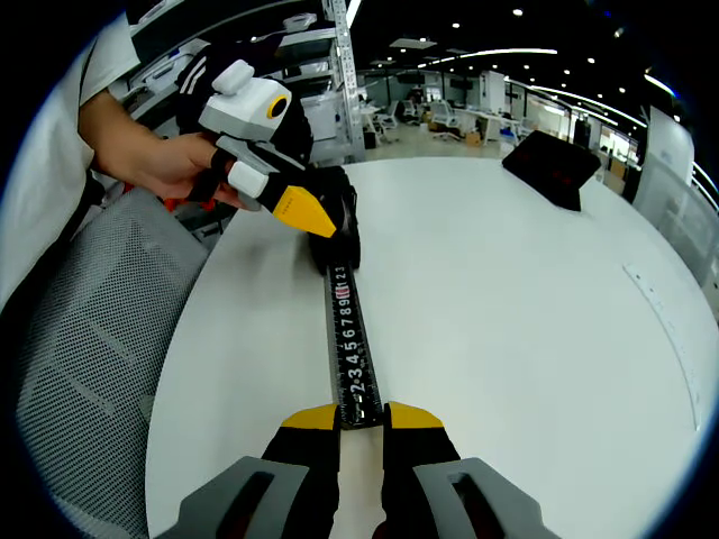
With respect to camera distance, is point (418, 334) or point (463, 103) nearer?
point (418, 334)

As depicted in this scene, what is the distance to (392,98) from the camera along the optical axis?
3.950m

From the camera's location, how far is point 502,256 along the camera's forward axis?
0.219m

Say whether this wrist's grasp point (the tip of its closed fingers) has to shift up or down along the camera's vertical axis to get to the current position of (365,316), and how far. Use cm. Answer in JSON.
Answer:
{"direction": "up", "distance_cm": 3.8}

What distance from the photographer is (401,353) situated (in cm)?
15.7

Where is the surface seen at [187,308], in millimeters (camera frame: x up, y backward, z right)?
(-25, -206, -190)

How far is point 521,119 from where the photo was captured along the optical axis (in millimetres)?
3091

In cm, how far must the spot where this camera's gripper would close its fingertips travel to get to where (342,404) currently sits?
2.0

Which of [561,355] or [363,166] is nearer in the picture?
[561,355]

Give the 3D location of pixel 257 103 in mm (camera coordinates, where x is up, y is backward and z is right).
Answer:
(148, -138, -85)

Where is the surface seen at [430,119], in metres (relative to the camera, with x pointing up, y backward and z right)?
(2.965, -3.380, 1.220)

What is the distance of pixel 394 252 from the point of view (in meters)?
0.235

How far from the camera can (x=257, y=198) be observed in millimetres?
161

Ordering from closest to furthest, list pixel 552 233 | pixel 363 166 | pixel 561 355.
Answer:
pixel 561 355
pixel 552 233
pixel 363 166

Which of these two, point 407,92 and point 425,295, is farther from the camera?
point 407,92

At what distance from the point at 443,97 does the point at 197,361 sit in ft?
19.440

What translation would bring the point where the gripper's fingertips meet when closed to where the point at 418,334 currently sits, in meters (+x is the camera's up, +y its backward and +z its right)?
(0.026, -0.041, 0.036)

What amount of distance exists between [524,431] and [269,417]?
0.165m

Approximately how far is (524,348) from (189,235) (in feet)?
1.321

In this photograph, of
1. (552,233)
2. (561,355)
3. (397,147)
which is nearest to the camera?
(561,355)

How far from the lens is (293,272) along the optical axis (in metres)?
0.228

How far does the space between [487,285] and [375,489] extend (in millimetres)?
182

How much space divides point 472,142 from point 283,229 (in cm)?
413.1

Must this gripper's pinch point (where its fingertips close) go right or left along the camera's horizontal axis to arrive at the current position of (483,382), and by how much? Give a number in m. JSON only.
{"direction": "right", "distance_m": 0.076}

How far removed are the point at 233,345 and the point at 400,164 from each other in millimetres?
450

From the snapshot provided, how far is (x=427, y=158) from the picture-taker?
47.3cm

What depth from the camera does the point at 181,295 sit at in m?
0.231
